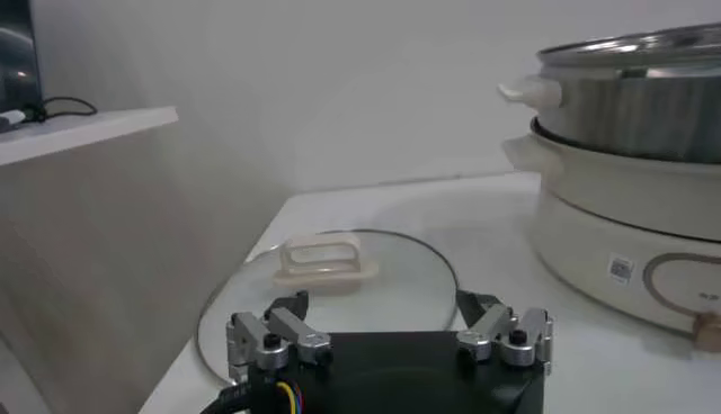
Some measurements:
does point [82, 167] sit further than 100 cm away from the lens
=> No.
Find the depth of point [455, 91]. (in centimeters) Leave out the unit.
=> 63.6
Which one is closer up, point [80, 288] or point [695, 208]?
=> point [695, 208]
I want to know how far point [380, 235] is from the camera. (in centimeters) Leave out the unit.
=> 52.4
How far into the scene is point [213, 397], counting from the camera? (in centimeters) Leave out the unit.
=> 30.2
Is point [238, 156] more than 50 cm from where the picture was taken?
=> Yes.
Not the pixel distance, the real one: how far is point [213, 397] from point [82, 167]? (in centimeters) Leave out the unit.
=> 65.9
